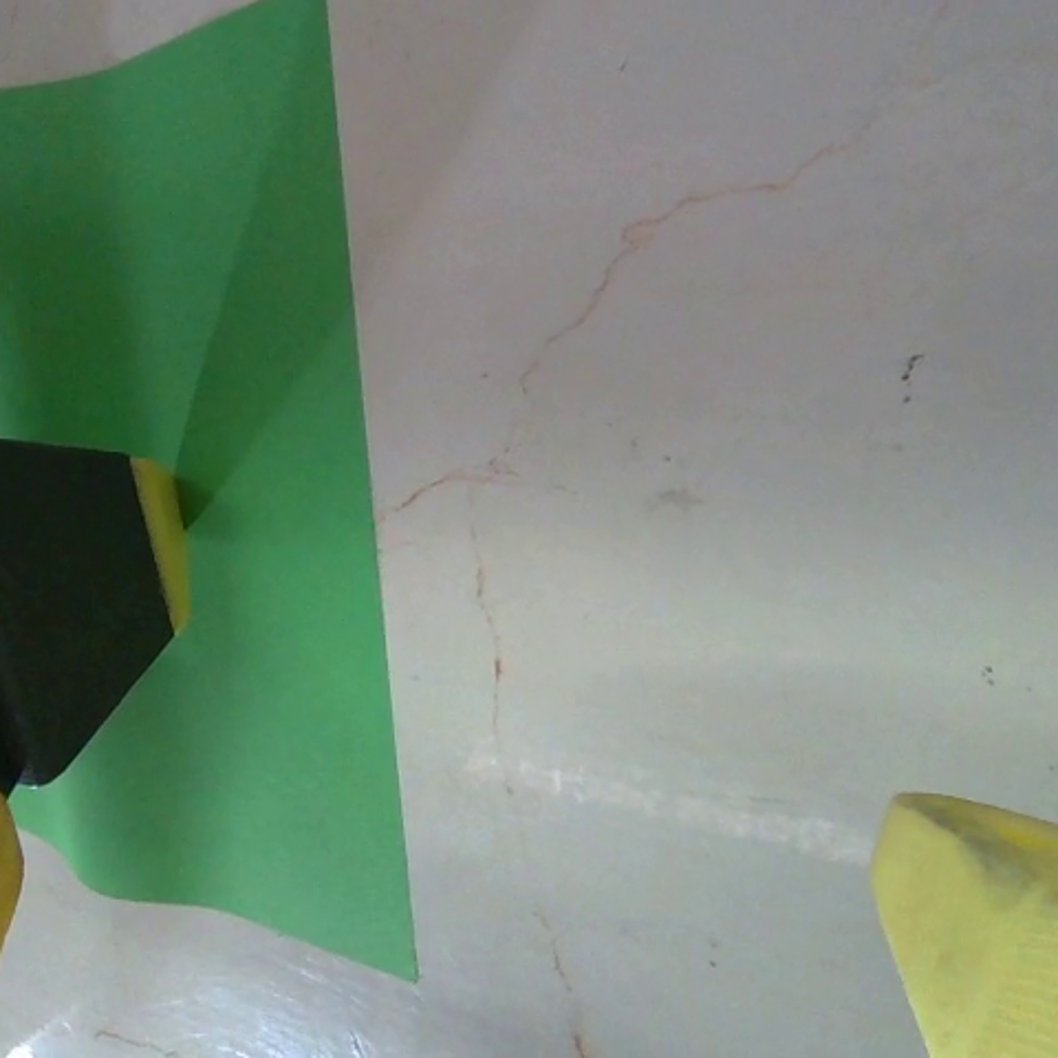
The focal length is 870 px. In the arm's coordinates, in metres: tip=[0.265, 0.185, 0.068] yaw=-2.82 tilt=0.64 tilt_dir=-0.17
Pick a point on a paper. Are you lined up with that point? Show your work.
Paper: at (109, 263)
Spot straight below the gripper: (637, 684)
Gap right in the picture ≈ -0.127 m
Gap up in the picture ≈ 0.074 m
Picture right, in the arm's axes = (cos(yaw), sin(yaw)) = (cos(-2.82), sin(-2.82)) = (-0.949, -0.316)
Picture up, in the arm's axes = (-sin(yaw), cos(yaw)) = (0.316, -0.949)
Move = gap right × picture right + gap up × picture up = -0.127 × (-0.949, -0.316) + 0.074 × (0.316, -0.949) = (0.144, -0.030) m
Target = tip + move = (0.265, 0.185) + (0.144, -0.030) = (0.409, 0.155) m
Distance to move = √(0.144² + (-0.030)²) = 0.147 m
Lined up (within 0.02 m)? 0.147 ≥ 0.02, so no
